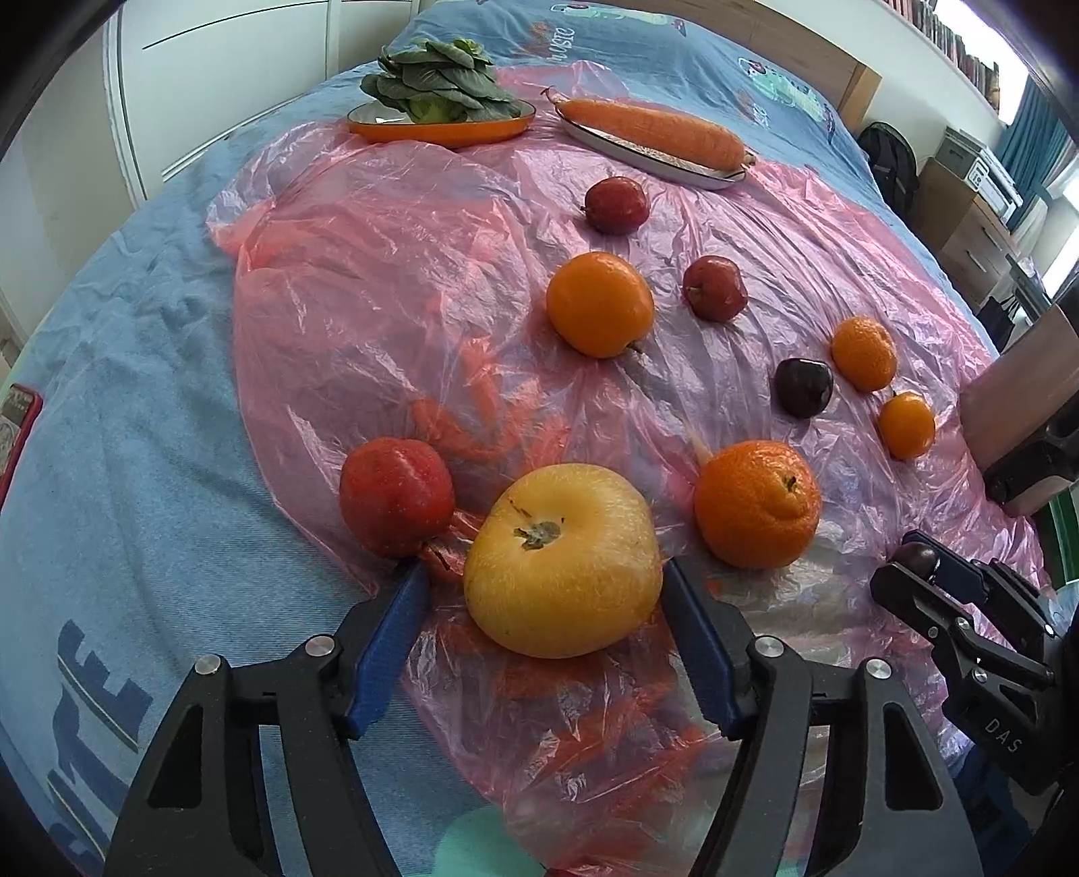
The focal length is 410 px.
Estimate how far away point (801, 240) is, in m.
0.248
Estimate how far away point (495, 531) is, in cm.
9.7
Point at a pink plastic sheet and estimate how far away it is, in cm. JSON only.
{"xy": [391, 272], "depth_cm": 14.1}
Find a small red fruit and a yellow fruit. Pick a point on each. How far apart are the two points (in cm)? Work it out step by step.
Small red fruit: at (398, 504), depth ≈ 10.0 cm
Yellow fruit: at (564, 573), depth ≈ 8.5 cm
Offset across the image ≈ 4.3 cm
Depth offset = 10.0 − 8.5 = 1.5 cm
Total distance = √(offset across the image² + depth offset²) = √(4.3² + 1.5²) = 4.6 cm
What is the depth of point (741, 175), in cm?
29.4
